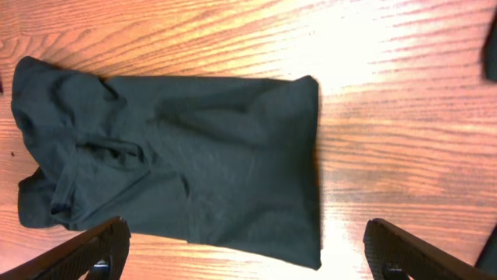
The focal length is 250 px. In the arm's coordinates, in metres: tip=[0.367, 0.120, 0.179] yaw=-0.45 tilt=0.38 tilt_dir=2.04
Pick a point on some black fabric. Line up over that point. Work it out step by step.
Black fabric: at (176, 152)
Spot straight below the gripper: (299, 139)
Error right in the picture: about -0.138 m
Error up in the picture: about -0.022 m
Picture right, in the arm's axes = (cos(yaw), sin(yaw)) = (cos(-0.45), sin(-0.45)) = (0.900, -0.435)
Picture up, in the arm's axes = (-sin(yaw), cos(yaw)) = (0.435, 0.900)
Move = error right * picture right + error up * picture up = -0.138 * (0.900, -0.435) + (-0.022) * (0.435, 0.900) = (-0.134, 0.040) m
Target = tip + move = (0.367, 0.120) + (-0.134, 0.040) = (0.233, 0.160) m
Distance to move = sqrt((-0.134)^2 + 0.040^2) = 0.140 m
Lined up already (within 0.02 m)? 0.140 >= 0.02, so no
